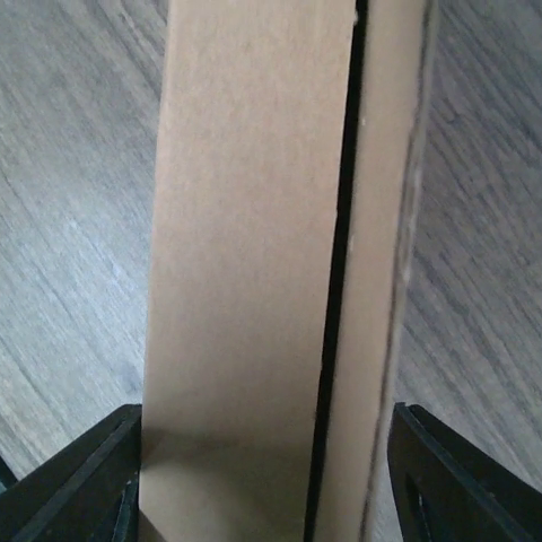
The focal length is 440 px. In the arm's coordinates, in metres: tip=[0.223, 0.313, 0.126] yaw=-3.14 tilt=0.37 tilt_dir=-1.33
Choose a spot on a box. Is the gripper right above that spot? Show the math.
Box: at (291, 134)
Where the gripper would land: (270, 429)
Error right in the picture ≈ 0.005 m
Error up in the picture ≈ 0.059 m
Picture right, in the arm's axes = (cos(yaw), sin(yaw)) = (cos(-3.14), sin(-3.14)) = (-1.000, -0.002)
Picture up, in the arm's axes = (-sin(yaw), cos(yaw)) = (0.002, -1.000)
Move = error right * picture right + error up * picture up = 0.005 * (-1.000, -0.002) + 0.059 * (0.002, -1.000) = (-0.005, -0.059) m
New position = tip + move = (0.223, 0.313) + (-0.005, -0.059) = (0.218, 0.254) m
Distance to move = sqrt((-0.005)^2 + (-0.059)^2) = 0.059 m
Lined up (within 0.02 m)? 0.059 >= 0.02, so no
